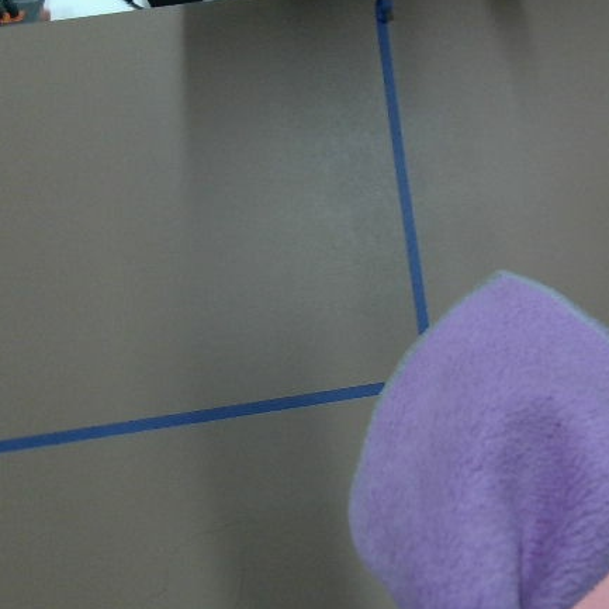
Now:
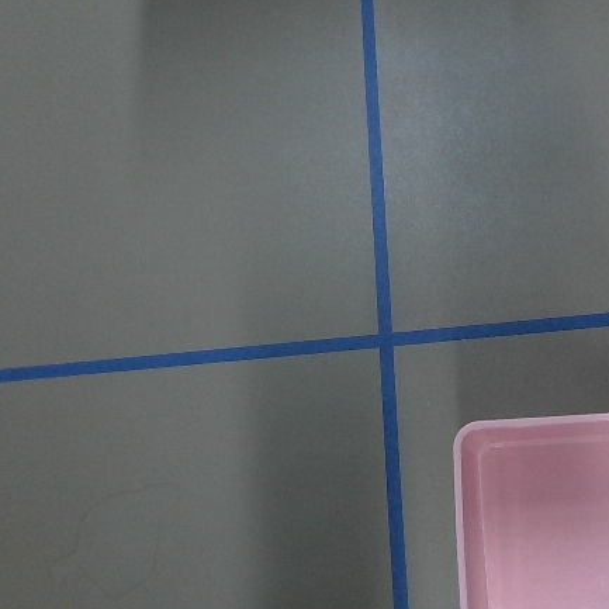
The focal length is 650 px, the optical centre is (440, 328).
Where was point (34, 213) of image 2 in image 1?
[97, 283]
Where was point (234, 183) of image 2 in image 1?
[284, 249]
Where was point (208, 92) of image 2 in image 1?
[252, 168]
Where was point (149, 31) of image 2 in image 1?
[191, 114]
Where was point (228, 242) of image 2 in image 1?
[284, 302]
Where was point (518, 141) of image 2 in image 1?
[528, 205]
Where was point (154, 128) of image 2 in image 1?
[204, 202]
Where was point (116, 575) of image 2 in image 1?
[208, 606]
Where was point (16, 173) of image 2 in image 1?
[75, 247]
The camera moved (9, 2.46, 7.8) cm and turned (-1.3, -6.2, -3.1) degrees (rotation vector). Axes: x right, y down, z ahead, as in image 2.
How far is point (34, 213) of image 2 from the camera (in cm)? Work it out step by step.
Match in image 1: (97, 283)
Lens distortion: small
With the camera's turn undone = (97, 283) rotated by (1.3, 6.2, 3.1) degrees = (185, 255)
Parallax in x = 185 - 34 = 151 px
Pixels from centre = 185 - 440 = -255 px
Depth = (focal length · move right - pixels from centre · move ahead) / parallax = (650 · 9 - (-255) · 7.8) / 151 = (5850 - (-1989)) / 151 = 7839 / 151 = 51.9 cm
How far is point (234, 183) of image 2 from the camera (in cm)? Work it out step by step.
Match in image 1: (284, 249)
Lens distortion: small
With the camera's turn undone = (284, 249) rotated by (1.3, 6.2, 3.1) degrees = (361, 229)
Parallax in x = 361 - 234 = 127 px
Pixels from centre = 361 - 440 = -79 px
Depth = (focal length · move right - pixels from centre · move ahead) / parallax = (650 · 9 - (-79) · 7.8) / 127 = (5850 - (-616.2)) / 127 = 6466.2 / 127 = 50.9 cm
